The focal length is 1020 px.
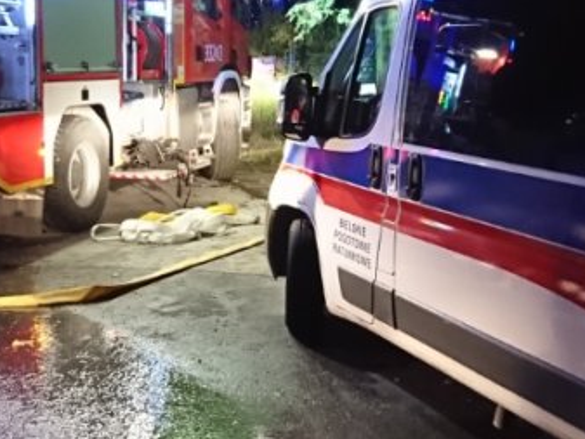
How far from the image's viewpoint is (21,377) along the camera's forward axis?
540cm

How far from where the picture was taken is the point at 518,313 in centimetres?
386

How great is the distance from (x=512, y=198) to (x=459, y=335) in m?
0.71

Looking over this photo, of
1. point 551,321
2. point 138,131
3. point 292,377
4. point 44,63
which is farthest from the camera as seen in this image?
point 138,131

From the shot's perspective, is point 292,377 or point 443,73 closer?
point 443,73

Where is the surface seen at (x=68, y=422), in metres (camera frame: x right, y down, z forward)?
(-1.04, 0.94, 4.81)

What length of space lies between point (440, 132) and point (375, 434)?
1.42 meters

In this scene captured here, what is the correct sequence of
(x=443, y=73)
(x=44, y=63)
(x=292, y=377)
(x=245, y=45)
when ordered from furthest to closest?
(x=245, y=45) > (x=44, y=63) > (x=292, y=377) > (x=443, y=73)

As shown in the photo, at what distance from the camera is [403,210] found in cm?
471

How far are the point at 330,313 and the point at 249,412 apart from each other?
1067 millimetres

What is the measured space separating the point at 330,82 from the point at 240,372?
1.66 meters

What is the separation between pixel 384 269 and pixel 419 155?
624 mm

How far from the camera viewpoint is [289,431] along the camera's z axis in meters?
4.76

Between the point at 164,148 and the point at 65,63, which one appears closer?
the point at 65,63

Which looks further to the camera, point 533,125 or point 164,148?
point 164,148

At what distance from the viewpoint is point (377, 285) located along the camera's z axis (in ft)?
16.3

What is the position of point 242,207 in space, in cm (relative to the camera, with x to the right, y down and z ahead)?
(-51, -13, 1038)

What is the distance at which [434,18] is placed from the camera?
4.61 m

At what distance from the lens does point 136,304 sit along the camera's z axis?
6804 mm

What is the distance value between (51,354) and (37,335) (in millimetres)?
373

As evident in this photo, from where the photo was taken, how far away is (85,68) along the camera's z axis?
28.7 feet

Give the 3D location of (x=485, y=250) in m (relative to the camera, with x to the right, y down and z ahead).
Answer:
(0.76, 0.12, 4.04)

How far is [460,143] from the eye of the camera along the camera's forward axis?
4.28 m
